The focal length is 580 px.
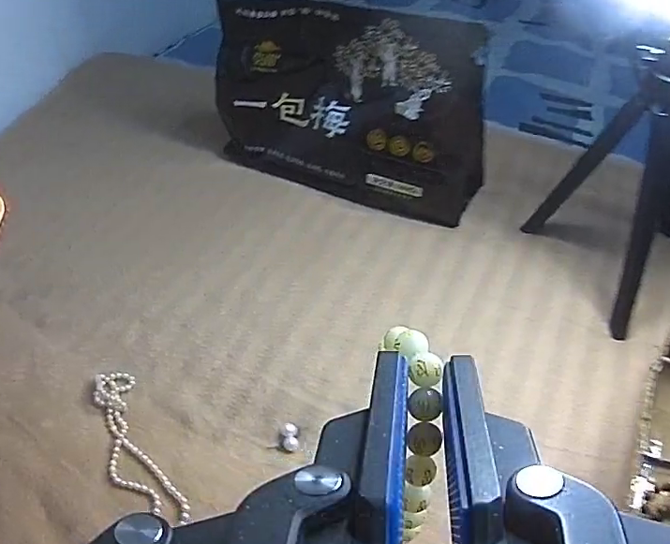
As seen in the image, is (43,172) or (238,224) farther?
(43,172)

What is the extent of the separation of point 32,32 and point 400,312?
551 mm

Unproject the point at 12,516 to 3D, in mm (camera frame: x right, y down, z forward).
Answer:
(-197, 149, 285)

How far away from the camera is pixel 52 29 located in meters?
0.607

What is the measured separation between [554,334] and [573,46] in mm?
582

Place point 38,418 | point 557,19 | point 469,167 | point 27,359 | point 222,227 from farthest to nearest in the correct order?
point 557,19
point 222,227
point 469,167
point 27,359
point 38,418

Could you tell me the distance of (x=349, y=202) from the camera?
1.581 ft

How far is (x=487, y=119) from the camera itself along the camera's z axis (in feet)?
1.956

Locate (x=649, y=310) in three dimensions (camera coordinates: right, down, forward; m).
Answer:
(0.230, 0.033, 0.379)

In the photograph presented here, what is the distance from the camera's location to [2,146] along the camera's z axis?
0.563 m

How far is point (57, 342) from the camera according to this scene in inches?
14.98

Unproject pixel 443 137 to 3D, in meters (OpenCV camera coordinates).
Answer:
(0.081, -0.101, 0.419)

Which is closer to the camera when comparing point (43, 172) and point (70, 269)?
point (70, 269)

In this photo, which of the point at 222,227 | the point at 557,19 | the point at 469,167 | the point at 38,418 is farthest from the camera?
the point at 557,19

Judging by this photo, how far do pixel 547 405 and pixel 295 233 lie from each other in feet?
0.761

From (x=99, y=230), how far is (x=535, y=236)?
36.3 cm

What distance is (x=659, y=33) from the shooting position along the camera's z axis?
29.1cm

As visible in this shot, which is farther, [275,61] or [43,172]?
[43,172]

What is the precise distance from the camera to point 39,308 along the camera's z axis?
402mm

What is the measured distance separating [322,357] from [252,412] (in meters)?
0.059

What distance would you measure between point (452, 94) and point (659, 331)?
9.12 inches

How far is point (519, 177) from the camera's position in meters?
0.496

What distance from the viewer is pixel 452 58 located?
0.387m
